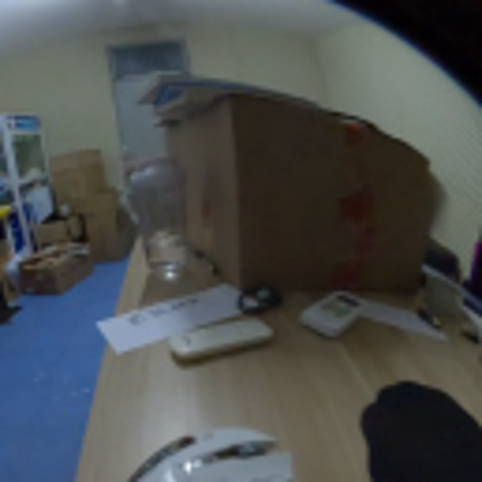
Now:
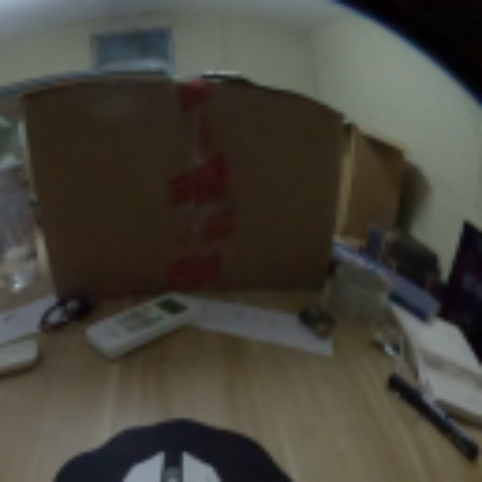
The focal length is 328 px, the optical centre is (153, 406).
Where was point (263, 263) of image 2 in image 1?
[387, 271]
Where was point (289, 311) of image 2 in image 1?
[410, 309]
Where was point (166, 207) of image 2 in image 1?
[335, 220]
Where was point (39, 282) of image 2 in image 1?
[190, 275]
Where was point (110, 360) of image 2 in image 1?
[330, 339]
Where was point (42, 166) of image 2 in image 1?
[247, 163]
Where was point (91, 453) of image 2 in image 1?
[372, 405]
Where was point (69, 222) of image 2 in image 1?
[264, 218]
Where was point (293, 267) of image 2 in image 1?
[402, 275]
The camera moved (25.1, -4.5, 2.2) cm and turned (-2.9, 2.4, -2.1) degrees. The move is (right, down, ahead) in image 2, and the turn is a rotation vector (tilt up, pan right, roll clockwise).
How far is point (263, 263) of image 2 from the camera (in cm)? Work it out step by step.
Same point in image 1: (387, 271)
Lens distortion: too large to triangulate
Estimated depth ≈ 41.4 cm
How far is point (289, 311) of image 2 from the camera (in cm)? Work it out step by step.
Same point in image 1: (410, 309)
Lens distortion: too large to triangulate
Estimated depth ≈ 40.0 cm
